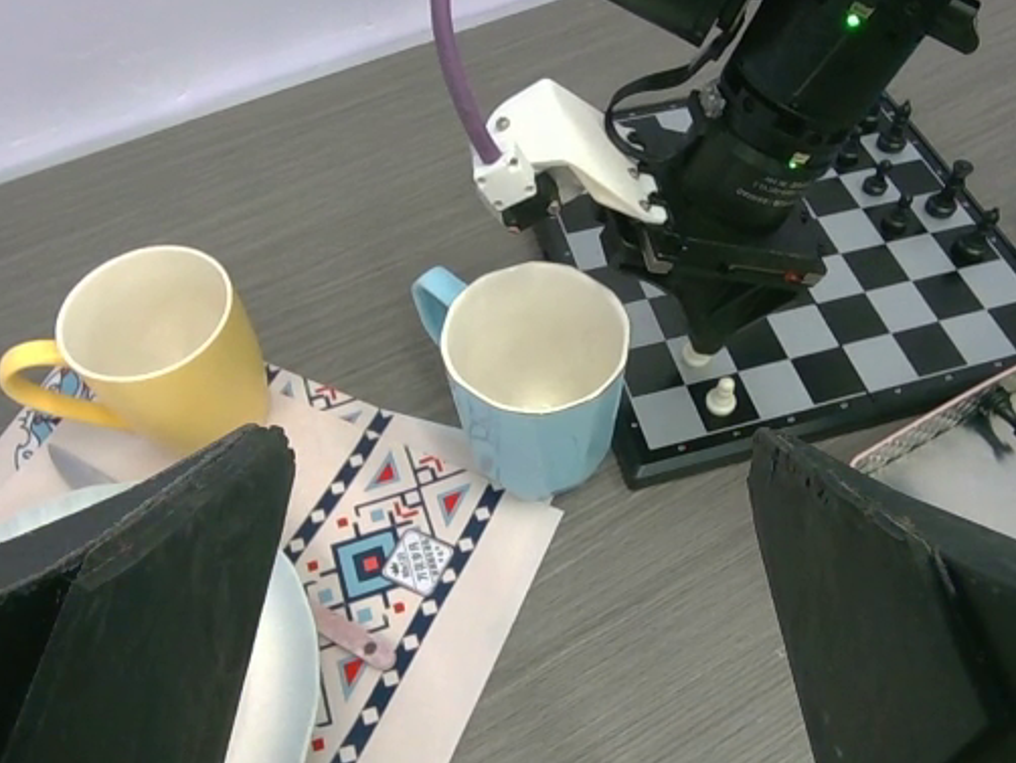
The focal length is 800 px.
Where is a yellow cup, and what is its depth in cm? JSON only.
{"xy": [154, 326], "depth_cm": 41.8}
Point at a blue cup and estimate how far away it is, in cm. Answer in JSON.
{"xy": [531, 336], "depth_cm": 40.3}
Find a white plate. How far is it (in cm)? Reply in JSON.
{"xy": [280, 689], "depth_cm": 34.3}
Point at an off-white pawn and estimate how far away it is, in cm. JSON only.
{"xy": [721, 401], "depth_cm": 42.8}
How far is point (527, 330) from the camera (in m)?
0.398
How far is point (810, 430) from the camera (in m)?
0.428
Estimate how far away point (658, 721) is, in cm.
36.0
